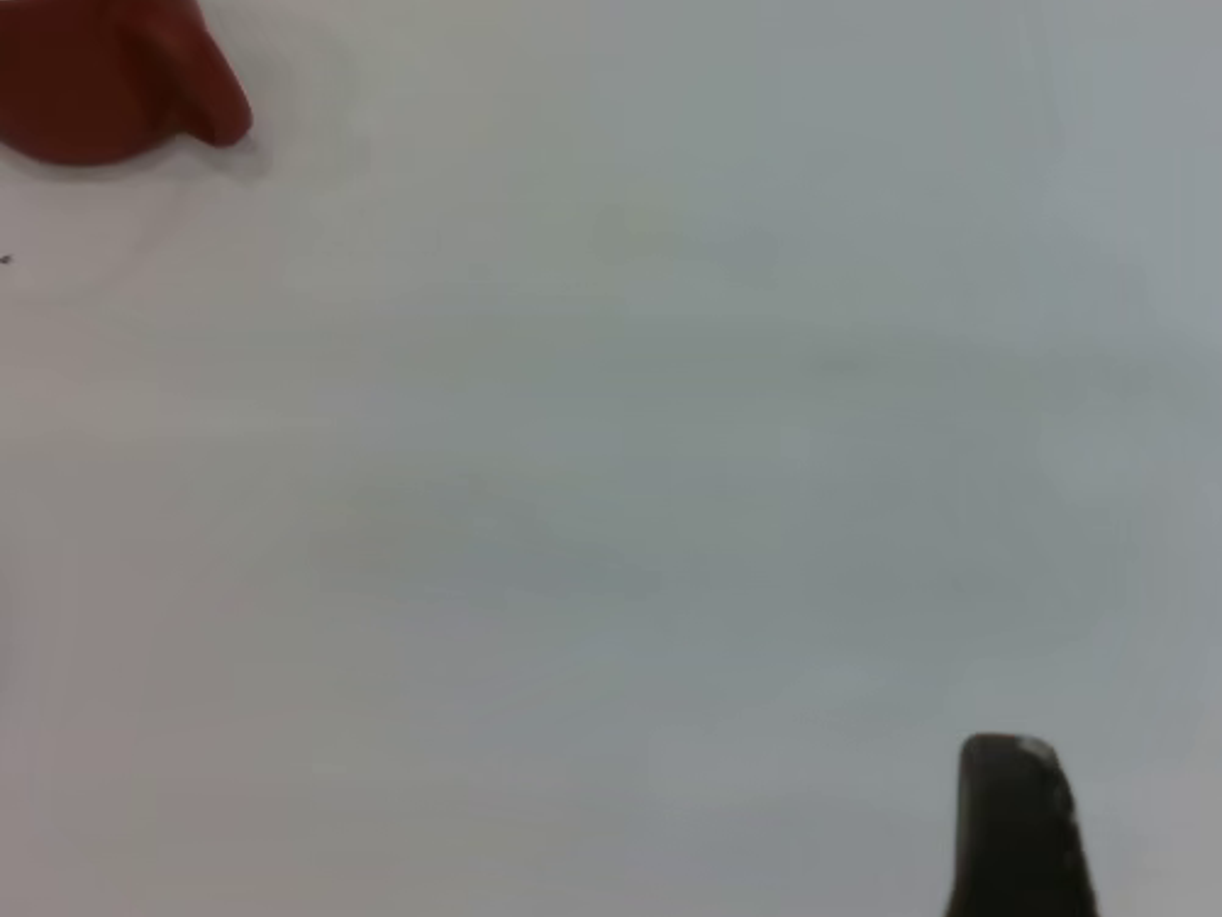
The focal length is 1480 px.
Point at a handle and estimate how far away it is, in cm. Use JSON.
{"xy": [213, 106], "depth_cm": 55.1}
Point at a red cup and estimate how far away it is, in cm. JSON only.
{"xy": [110, 57], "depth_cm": 52.7}
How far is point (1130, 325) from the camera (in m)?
0.556
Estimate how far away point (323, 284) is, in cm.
55.2
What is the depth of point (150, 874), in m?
0.447
